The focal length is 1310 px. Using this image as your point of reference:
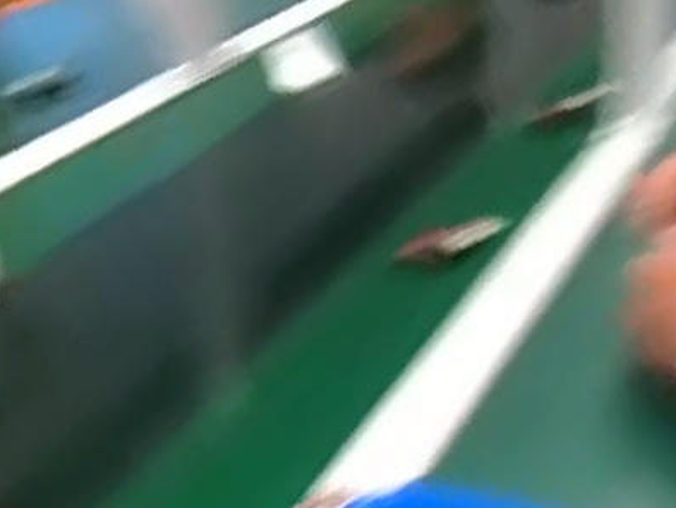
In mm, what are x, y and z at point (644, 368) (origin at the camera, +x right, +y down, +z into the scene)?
(158, 59, 667)

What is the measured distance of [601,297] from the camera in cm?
74.2

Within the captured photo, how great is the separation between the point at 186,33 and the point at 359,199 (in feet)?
0.86

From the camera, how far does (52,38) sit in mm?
1414

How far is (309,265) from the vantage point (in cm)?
144.6

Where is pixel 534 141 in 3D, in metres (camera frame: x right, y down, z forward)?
(0.174, -0.100, 1.156)

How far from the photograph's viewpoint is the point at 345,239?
146.2cm

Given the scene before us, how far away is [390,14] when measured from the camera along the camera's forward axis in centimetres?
202.8

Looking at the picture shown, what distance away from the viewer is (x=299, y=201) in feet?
4.69

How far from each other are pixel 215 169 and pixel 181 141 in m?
0.07

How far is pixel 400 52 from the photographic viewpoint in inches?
80.44

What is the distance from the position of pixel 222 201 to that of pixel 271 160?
0.07 metres

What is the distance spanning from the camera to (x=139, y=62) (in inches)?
57.06

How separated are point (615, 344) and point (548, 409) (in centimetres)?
6.1

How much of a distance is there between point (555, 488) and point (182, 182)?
68.8 cm

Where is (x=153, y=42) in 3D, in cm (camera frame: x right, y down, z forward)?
(-19.9, -23.1, 145.3)

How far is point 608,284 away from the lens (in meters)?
0.74
